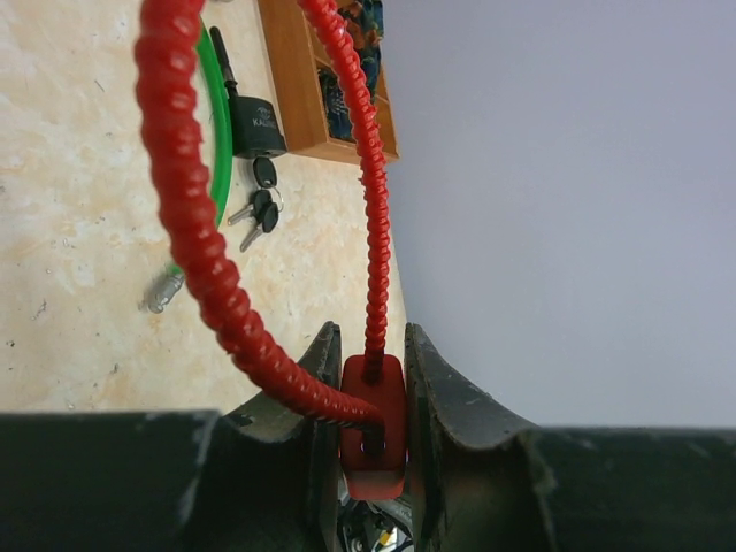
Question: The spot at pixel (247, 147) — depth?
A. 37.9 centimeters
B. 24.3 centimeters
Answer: A.

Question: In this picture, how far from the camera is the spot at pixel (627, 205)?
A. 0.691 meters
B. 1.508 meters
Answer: A.

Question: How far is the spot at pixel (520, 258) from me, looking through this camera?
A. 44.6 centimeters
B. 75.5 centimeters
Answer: B.

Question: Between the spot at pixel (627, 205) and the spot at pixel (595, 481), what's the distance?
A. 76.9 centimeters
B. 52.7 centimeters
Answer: A.

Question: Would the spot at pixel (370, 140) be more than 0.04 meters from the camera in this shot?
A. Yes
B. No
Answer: A.

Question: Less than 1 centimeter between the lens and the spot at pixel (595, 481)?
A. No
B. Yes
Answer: A.

